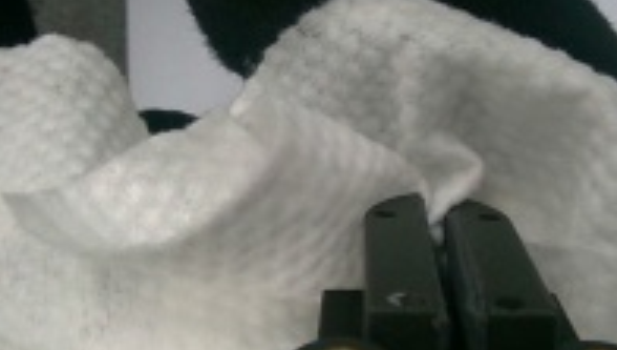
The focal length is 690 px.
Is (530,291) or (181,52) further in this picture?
(181,52)

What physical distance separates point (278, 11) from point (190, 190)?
6.3 cm

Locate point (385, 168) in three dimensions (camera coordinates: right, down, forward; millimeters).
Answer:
(12, -1, 108)

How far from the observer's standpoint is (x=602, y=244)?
10.7cm

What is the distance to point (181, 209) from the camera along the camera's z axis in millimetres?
97

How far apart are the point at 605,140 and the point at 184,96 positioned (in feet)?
0.734

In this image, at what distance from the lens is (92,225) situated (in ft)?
0.329

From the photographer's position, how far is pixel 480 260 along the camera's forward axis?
0.084 metres

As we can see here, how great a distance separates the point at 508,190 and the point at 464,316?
1.77 inches

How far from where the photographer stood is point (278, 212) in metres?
0.101

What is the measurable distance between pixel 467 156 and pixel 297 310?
0.037 metres

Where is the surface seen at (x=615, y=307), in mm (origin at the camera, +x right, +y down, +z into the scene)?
(50, 22, 107)

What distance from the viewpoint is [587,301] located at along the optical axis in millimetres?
109

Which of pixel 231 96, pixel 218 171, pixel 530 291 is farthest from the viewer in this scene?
pixel 231 96

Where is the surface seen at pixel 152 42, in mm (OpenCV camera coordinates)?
(-69, -59, 316)

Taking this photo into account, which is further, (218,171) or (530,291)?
(218,171)

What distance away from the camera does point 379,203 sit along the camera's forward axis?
10.8 cm

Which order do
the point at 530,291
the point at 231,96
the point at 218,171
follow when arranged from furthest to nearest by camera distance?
the point at 231,96 → the point at 218,171 → the point at 530,291

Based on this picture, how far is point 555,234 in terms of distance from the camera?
112mm

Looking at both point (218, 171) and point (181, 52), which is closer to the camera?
point (218, 171)

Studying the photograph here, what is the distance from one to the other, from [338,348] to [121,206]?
0.043 meters

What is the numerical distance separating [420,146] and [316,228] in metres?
0.022

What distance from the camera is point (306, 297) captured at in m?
0.108
